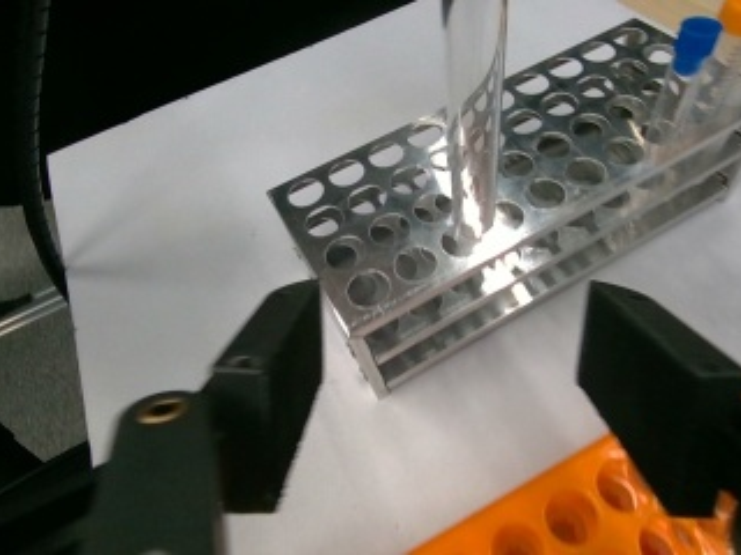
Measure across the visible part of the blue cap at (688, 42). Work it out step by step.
Real span ≈ 1.5 cm
Edges: (676, 38), (711, 51)
Span in the image = sqrt((711 - 676)^2 + (51 - 38)^2) = 37 px
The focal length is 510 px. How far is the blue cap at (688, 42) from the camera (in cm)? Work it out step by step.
Depth = focal length * real span / span in the image = 510 * 1.5 / 37 = 20.7 cm
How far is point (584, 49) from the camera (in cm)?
29.3
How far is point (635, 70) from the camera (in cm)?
27.9
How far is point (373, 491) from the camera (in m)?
0.240
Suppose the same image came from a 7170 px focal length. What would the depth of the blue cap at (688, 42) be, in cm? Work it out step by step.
Depth = focal length * real span / span in the image = 7170 * 1.5 / 37 = 290.7 cm
